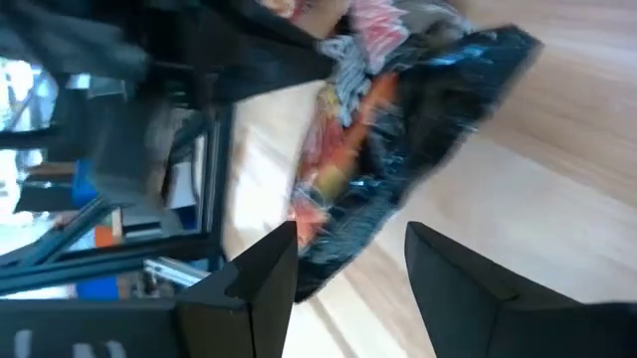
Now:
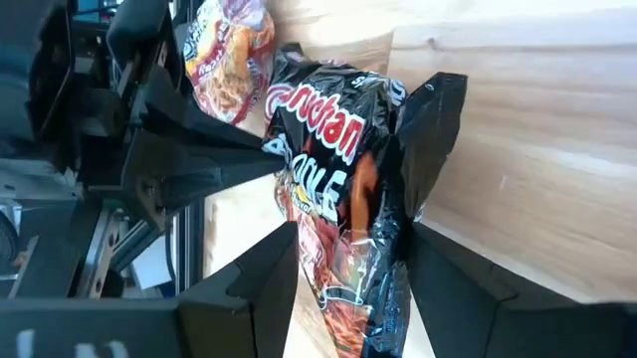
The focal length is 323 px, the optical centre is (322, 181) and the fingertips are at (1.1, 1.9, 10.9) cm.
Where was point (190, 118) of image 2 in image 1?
[249, 9]
